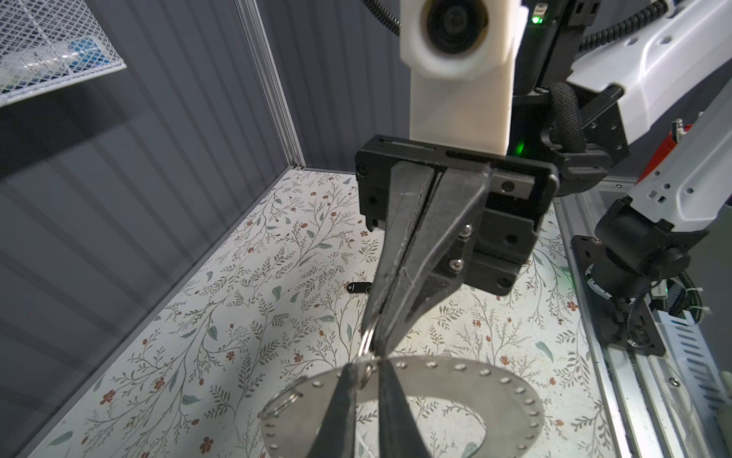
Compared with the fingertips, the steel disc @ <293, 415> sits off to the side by 2.8 cm left.
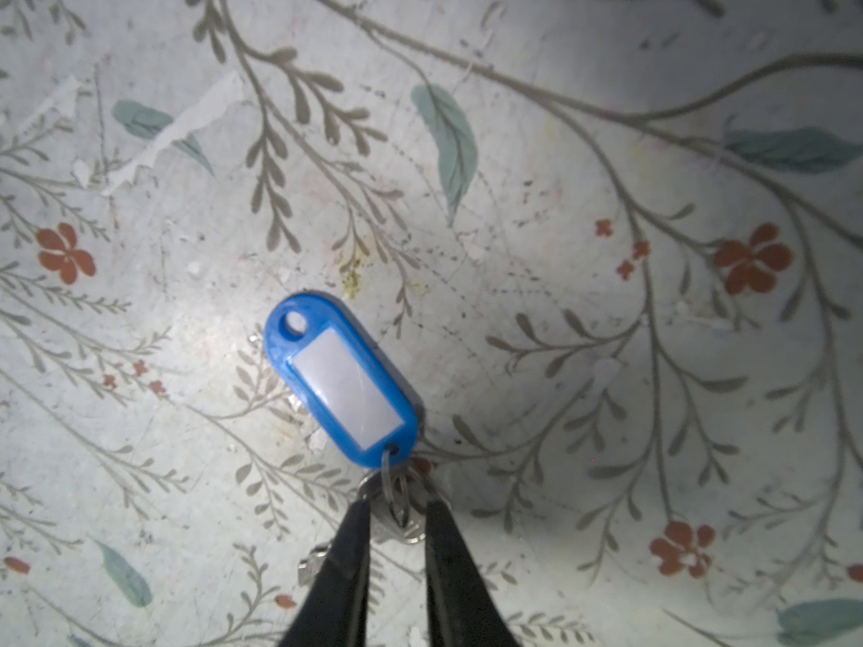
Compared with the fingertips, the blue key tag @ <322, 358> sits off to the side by 1.8 cm left.
